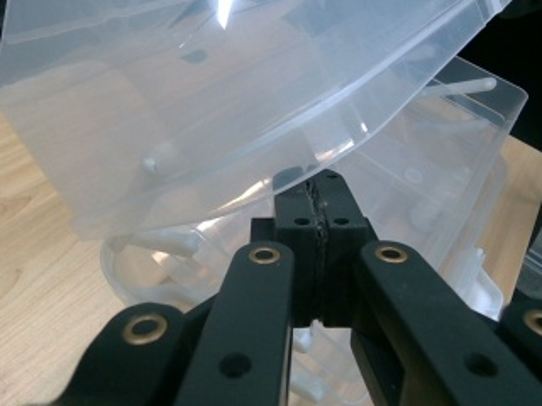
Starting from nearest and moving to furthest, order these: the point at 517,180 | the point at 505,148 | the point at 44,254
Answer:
the point at 44,254 < the point at 517,180 < the point at 505,148

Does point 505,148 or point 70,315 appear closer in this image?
point 70,315

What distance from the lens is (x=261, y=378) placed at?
0.05 meters

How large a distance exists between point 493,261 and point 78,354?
0.41 m

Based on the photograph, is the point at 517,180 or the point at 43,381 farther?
the point at 517,180

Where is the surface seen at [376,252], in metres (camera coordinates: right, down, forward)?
(0.022, 0.010, 0.076)

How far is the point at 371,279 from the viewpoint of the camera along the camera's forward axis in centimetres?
7.0

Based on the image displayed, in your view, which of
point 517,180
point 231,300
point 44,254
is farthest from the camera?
point 517,180

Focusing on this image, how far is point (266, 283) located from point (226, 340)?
0.02 metres

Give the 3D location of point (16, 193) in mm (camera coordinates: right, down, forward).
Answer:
(-238, -9, 344)

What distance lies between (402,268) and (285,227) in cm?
2.7

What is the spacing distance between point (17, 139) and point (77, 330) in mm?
229

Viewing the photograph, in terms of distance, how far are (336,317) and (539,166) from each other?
582mm

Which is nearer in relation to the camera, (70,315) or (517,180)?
(70,315)

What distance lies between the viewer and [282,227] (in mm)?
85

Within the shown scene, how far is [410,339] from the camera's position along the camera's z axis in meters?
0.06

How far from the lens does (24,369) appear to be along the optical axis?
256 mm

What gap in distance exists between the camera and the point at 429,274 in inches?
2.72

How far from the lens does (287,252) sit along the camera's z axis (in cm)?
7.8

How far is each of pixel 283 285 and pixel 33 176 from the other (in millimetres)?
376

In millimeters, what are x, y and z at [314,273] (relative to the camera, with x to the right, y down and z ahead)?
(10, 17, 88)

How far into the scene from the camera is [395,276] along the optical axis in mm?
69

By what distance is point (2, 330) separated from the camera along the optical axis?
26.9 cm
